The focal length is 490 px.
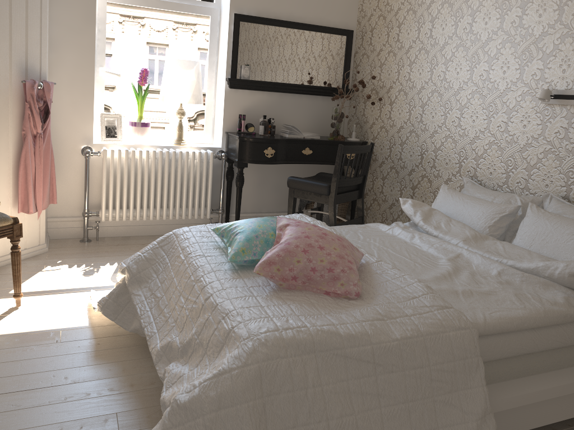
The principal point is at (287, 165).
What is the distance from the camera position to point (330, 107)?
4248mm

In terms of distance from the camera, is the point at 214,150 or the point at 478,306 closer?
the point at 478,306

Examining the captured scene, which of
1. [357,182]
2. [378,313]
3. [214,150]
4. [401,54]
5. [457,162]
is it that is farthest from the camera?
[214,150]

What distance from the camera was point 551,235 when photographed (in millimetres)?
2103

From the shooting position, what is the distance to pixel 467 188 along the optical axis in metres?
2.82

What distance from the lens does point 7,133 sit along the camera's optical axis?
2899 millimetres

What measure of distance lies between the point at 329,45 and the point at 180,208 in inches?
71.4

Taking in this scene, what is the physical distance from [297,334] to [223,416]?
276 millimetres

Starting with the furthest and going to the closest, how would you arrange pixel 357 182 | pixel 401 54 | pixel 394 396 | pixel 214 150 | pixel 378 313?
pixel 214 150, pixel 401 54, pixel 357 182, pixel 378 313, pixel 394 396

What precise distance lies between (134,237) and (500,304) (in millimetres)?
2755

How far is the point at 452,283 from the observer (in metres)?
1.85

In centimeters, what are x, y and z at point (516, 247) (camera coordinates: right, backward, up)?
(99, -214, -36)

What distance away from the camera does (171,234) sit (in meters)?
2.26

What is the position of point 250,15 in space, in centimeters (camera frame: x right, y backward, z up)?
(-29, -385, 117)

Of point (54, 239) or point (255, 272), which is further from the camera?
point (54, 239)

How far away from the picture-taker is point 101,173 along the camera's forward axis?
3.60 m

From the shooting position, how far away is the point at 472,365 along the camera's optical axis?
1.41 meters

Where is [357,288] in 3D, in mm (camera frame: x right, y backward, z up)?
(226, -1579, -393)

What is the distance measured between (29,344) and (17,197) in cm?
120

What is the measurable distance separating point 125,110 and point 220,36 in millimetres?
962

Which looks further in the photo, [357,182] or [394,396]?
[357,182]

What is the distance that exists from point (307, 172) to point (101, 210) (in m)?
1.69

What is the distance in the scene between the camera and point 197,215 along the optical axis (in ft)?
12.3
